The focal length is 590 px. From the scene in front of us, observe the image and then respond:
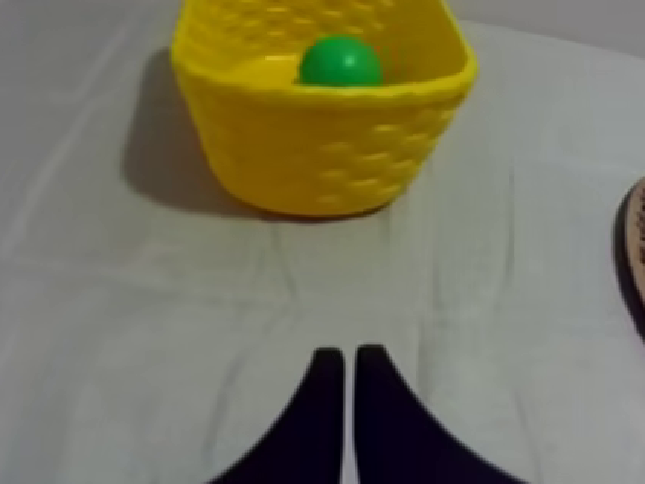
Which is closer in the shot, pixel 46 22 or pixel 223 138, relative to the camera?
pixel 223 138

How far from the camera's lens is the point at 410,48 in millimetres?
450

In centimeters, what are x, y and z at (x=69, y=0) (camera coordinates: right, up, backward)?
(-30.3, 28.5, -61.3)

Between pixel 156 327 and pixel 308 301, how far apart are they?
9.4cm

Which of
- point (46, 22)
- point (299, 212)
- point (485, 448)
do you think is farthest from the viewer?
point (46, 22)

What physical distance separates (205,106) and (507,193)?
0.802ft

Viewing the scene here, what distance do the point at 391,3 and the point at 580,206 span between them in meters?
0.235

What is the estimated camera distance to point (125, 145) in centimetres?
44.6

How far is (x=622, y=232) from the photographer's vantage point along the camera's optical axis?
0.431 metres

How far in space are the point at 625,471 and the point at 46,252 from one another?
0.388m

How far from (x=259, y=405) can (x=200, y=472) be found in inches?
1.98

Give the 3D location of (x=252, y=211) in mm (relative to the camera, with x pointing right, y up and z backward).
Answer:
(-49, 21, -409)

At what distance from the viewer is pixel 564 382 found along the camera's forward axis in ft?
1.089

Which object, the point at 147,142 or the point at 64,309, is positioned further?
the point at 147,142

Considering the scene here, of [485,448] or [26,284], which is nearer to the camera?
[485,448]

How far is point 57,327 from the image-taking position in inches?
12.84

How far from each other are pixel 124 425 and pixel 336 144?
0.647ft

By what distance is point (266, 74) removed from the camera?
1.679ft

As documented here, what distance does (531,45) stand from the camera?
631 millimetres

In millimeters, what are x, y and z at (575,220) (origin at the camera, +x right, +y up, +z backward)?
(199, 17, -435)

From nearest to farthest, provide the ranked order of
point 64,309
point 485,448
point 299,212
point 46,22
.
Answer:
point 485,448
point 64,309
point 299,212
point 46,22

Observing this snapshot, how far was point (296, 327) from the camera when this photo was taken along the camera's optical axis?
344mm

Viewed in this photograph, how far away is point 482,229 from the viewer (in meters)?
0.418
